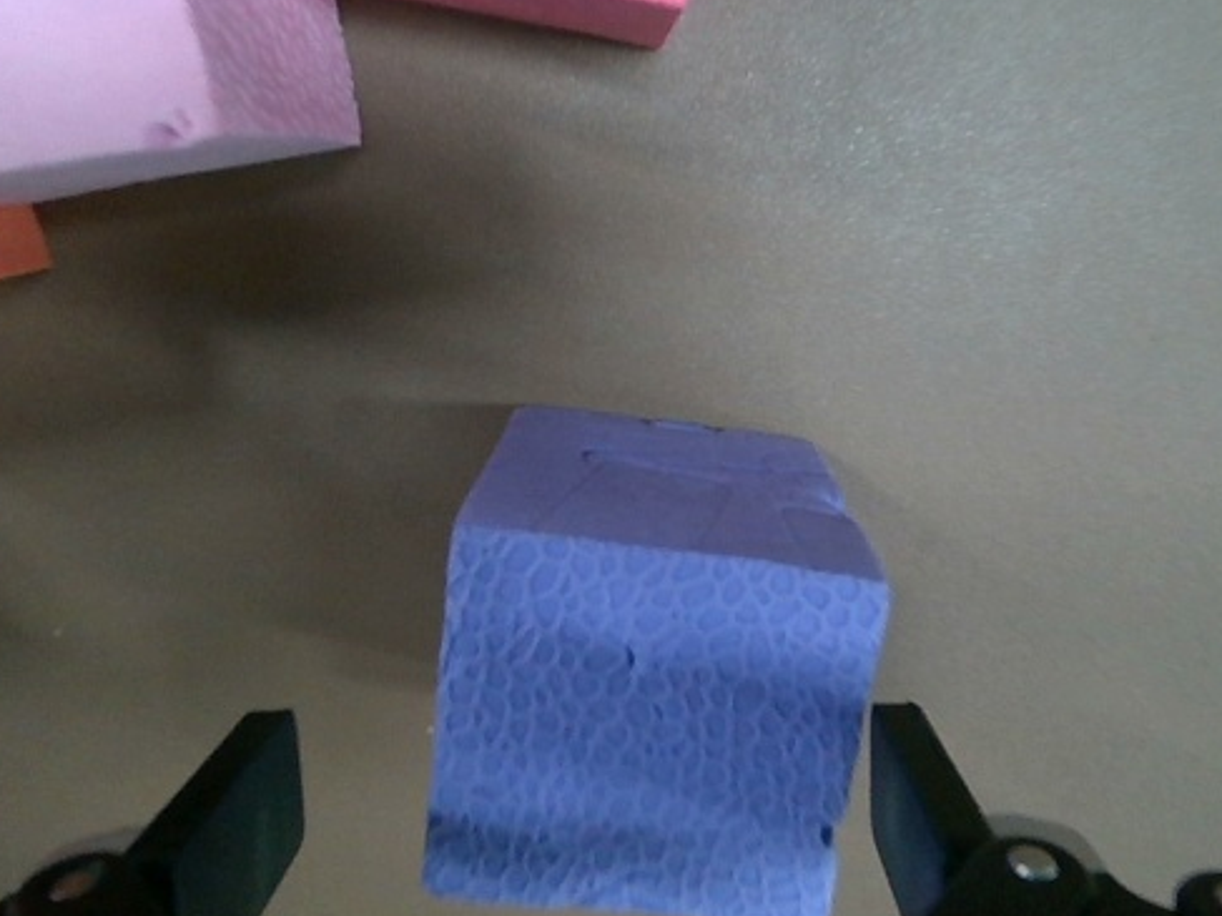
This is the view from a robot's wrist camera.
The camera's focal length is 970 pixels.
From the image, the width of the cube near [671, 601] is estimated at 5.7 centimeters.
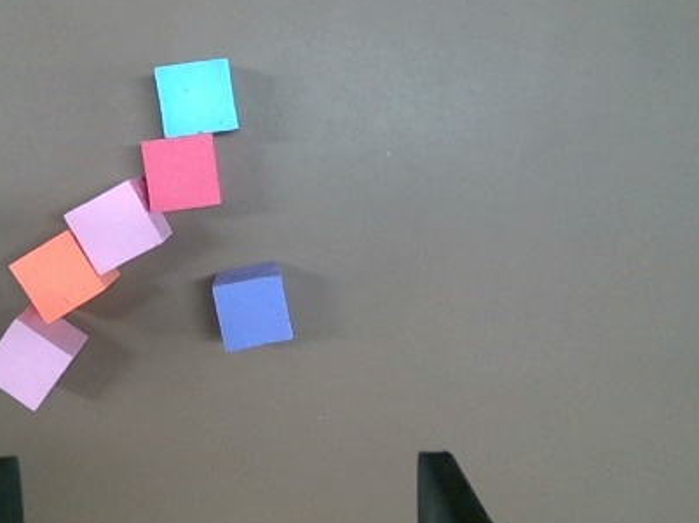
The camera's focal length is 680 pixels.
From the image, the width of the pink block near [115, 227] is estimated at 6.5 centimeters.
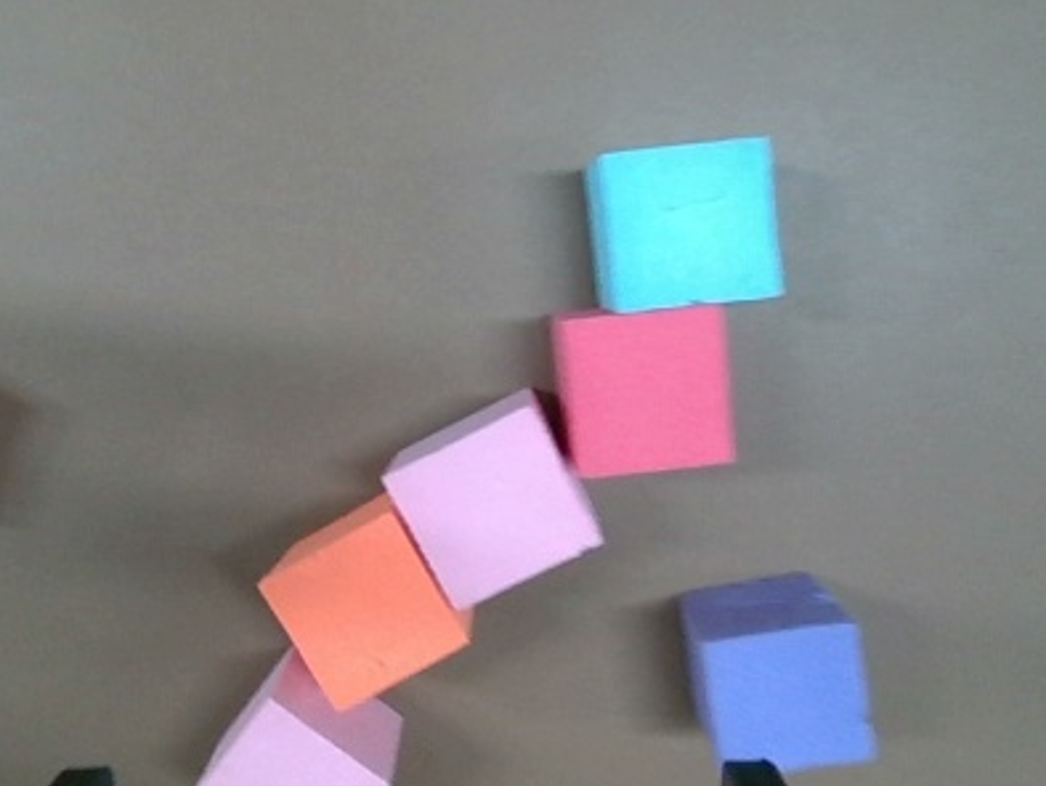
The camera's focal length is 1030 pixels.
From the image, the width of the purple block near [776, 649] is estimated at 6.4 centimeters.
